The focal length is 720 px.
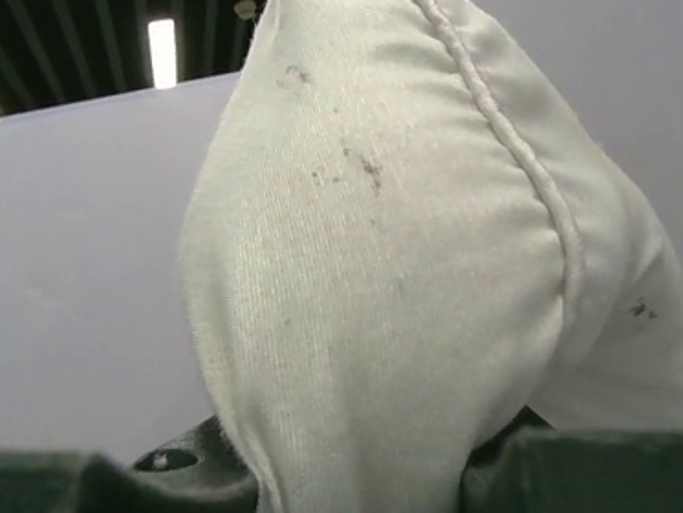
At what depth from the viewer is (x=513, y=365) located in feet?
0.302

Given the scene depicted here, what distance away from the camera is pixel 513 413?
91 mm

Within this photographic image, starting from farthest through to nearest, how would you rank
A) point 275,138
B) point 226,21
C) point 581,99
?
point 226,21 > point 581,99 > point 275,138

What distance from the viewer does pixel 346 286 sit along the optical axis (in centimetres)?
8.9

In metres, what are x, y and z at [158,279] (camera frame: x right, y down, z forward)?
(-0.234, 0.029, 0.970)

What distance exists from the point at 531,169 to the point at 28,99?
3820 mm

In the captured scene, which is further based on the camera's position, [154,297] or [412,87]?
[154,297]

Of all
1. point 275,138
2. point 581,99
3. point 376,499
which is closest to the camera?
point 376,499

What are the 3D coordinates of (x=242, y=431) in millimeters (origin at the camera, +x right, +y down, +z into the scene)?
(-11, 20, 83)

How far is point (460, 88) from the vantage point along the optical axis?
4.34 inches

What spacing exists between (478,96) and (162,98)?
3.296 feet

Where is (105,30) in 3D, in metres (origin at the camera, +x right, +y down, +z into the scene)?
(-0.983, -0.951, 3.146)

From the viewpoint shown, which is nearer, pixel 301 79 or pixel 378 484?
pixel 378 484

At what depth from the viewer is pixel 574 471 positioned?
38mm

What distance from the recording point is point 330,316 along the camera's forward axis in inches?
3.45

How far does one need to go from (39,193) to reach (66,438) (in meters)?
0.319

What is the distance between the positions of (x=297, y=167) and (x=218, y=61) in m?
3.783

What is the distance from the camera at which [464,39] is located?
115mm

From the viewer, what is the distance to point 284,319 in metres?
0.087

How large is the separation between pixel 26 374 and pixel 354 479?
93.2 centimetres

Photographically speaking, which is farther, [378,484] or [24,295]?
[24,295]

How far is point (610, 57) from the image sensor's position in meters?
0.752

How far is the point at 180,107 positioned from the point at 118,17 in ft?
7.499
